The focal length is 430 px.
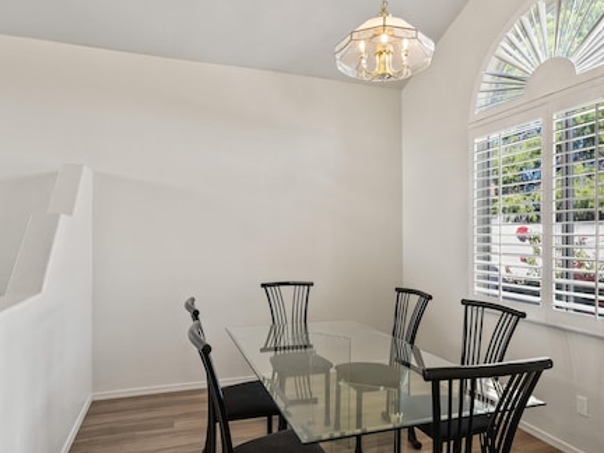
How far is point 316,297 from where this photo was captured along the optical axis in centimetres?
440

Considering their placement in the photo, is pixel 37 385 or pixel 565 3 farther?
pixel 565 3

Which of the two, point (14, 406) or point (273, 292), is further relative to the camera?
point (273, 292)

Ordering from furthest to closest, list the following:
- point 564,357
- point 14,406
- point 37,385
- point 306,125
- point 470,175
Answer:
point 306,125 → point 470,175 → point 564,357 → point 37,385 → point 14,406

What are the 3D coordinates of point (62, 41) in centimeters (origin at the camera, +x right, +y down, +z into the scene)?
(-202, -156, 369)

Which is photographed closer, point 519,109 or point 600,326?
point 600,326

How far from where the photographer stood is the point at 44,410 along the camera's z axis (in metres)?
2.31

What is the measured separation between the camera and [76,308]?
3.14m

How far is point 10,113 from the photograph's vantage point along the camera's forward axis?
358 cm

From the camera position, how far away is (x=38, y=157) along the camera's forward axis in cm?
363

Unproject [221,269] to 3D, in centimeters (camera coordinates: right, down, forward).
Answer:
(-76, 40, 410)

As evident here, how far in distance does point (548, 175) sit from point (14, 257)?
4.10 meters

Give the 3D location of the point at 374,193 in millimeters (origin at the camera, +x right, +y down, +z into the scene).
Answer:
(777, -352, 4619)

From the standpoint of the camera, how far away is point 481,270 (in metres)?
3.51

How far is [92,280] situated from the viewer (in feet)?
12.2

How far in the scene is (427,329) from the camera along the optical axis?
13.7 ft

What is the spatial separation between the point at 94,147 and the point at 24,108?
593 millimetres

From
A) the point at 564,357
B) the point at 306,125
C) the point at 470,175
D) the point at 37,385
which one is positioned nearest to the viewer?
the point at 37,385

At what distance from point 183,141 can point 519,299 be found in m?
3.12

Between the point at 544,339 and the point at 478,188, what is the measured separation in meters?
1.28

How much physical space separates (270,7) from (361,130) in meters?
1.56

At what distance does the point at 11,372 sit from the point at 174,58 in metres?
3.06

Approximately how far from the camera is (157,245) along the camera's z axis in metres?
3.93
